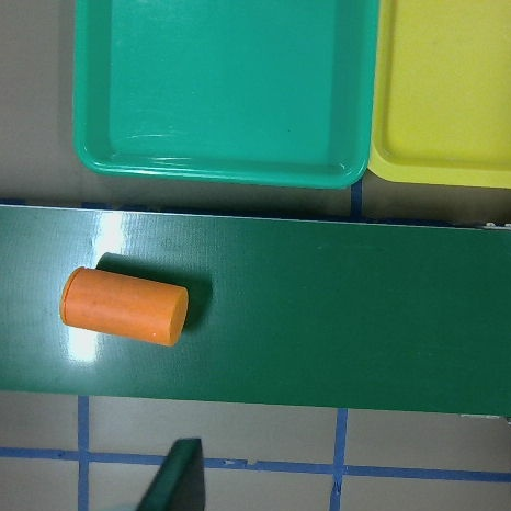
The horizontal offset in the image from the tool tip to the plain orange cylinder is 17 cm to the left.
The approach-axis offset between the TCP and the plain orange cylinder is 22 cm.
